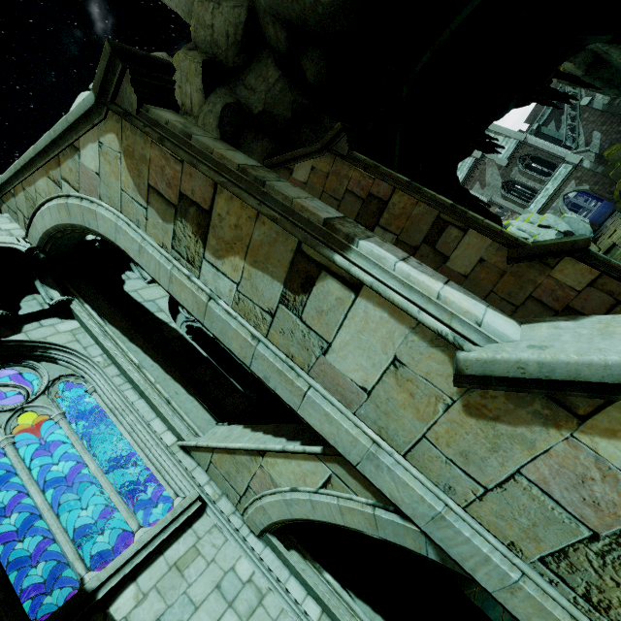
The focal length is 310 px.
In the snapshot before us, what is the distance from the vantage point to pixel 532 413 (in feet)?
7.89

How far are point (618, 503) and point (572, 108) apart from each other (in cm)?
5175

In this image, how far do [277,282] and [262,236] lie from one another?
21.1 inches

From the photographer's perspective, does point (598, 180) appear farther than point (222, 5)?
Yes

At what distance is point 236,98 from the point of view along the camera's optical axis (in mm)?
9930

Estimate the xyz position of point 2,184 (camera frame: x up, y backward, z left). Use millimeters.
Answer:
(3068, -7582, 7523)

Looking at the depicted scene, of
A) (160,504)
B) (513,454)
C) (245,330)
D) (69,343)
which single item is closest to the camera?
(513,454)

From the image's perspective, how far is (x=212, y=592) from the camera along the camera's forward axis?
4.95 metres

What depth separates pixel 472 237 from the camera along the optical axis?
7414mm

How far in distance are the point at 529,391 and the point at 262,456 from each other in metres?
3.82

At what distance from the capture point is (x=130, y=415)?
6.62 meters

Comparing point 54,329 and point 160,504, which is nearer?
point 54,329

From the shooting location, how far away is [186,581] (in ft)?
16.2

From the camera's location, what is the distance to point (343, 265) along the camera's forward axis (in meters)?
2.88

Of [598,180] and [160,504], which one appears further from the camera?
[598,180]

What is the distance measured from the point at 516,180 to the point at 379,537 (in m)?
47.5

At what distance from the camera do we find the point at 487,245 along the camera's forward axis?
7.28 metres

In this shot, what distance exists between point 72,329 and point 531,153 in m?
48.5

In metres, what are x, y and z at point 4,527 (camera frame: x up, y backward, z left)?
(-3.62, -5.18, 5.11)

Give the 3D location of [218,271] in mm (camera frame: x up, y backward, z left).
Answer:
(510, -4031, 1190)

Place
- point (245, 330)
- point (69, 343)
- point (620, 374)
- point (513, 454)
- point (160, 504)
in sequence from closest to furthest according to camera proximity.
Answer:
point (620, 374) < point (513, 454) < point (245, 330) < point (69, 343) < point (160, 504)

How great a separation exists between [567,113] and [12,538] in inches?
2072

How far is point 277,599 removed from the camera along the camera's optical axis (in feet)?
17.0
